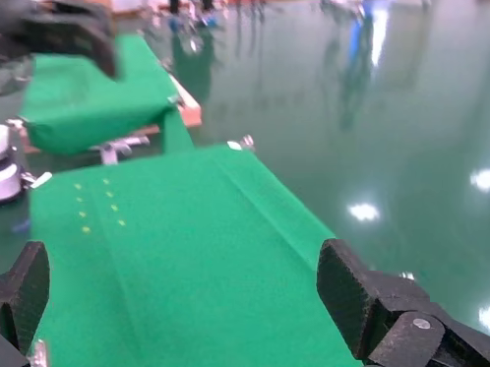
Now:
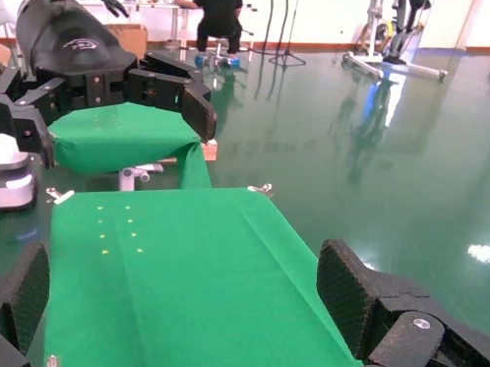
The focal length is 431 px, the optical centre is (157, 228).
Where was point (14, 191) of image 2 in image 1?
[0, 183]
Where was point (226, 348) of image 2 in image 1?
[217, 310]
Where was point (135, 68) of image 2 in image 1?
[34, 14]
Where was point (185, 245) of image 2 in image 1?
[168, 211]
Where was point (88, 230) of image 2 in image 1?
[67, 210]
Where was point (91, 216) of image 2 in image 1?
[70, 195]
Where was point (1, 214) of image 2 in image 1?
out of view
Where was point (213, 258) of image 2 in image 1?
[197, 220]
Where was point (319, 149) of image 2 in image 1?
[306, 97]
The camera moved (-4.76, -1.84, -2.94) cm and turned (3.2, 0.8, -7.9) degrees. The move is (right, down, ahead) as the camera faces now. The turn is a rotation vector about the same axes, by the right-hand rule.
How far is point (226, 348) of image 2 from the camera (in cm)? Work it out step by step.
In image 1: (217, 310)
Lens distortion: small
Without the rotation = (217, 310) rotated by (-3.2, -0.8, 7.9) degrees = (198, 342)
Parallax in x = 198 − 226 = -28 px
Pixels from centre = 198 − 157 = 41 px
Depth = (focal length × move right − pixels from centre × move ahead) ÷ parallax = (431 × (-4.76) − 41 × (-2.94)) ÷ (-28) = (-2051.56 − (-120.54)) ÷ (-28) = -1931.02 ÷ (-28) = 69.0 cm
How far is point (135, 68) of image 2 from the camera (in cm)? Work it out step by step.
In image 1: (34, 14)
Lens distortion: small
Without the rotation = (34, 14) rotated by (-3.2, -0.8, 7.9) degrees = (59, 28)
Parallax in x = 59 − 135 = -76 px
Pixels from centre = 59 − 157 = -98 px
Depth = (focal length × move right − pixels from centre × move ahead) ÷ parallax = (431 × (-4.76) − (-98) × (-2.94)) ÷ (-76) = (-2051.56 − 288.12) ÷ (-76) = -2339.68 ÷ (-76) = 30.8 cm
